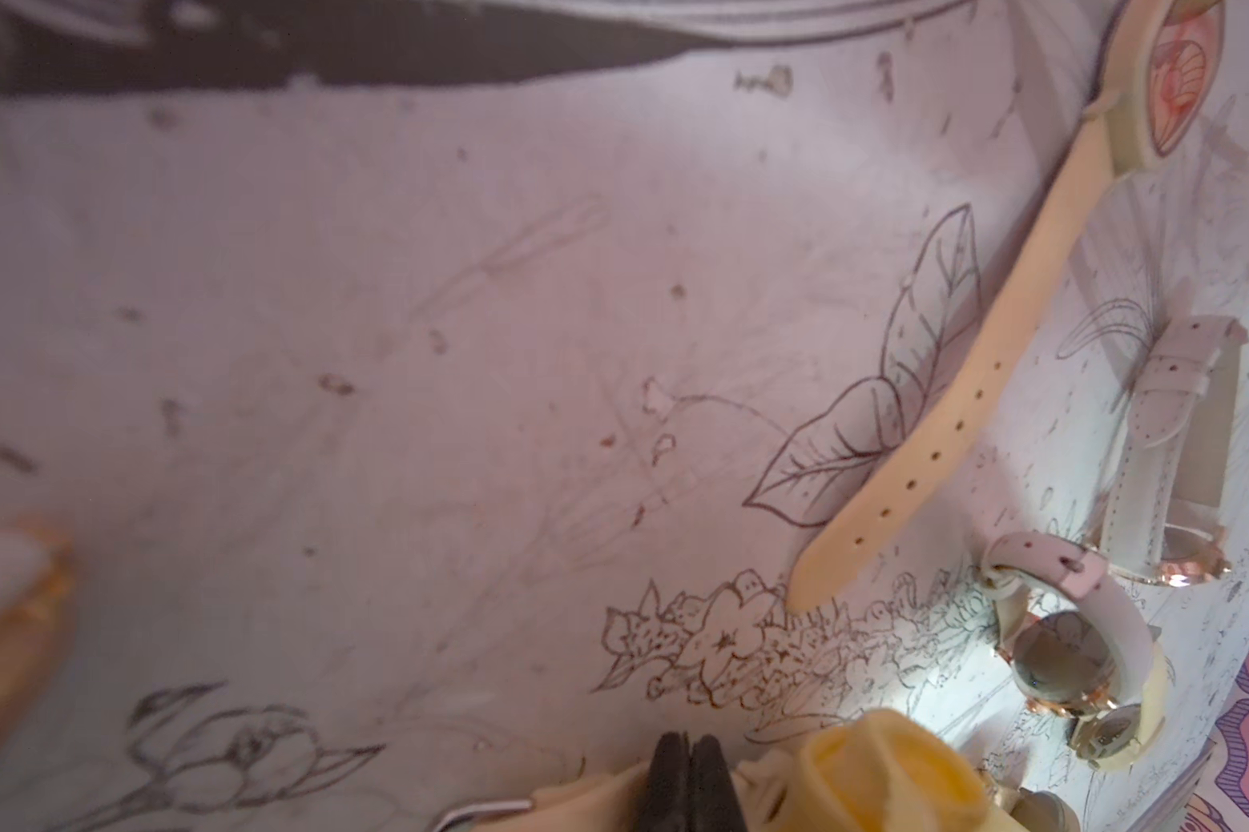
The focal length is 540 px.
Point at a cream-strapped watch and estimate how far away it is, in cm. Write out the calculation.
Location: (1162, 532)
Edges: (1160, 583), (1181, 318)
Size in pixels = sqrt((1181 - 1160)**2 + (583 - 318)**2) = 266 px
Physical size ~ 7.5 cm
Distance = focal length * physical size / size in pixels = 540 * 7.5 / 266 = 15.2 cm
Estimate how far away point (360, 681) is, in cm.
6.7
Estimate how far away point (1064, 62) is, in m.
0.10
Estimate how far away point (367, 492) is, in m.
0.06
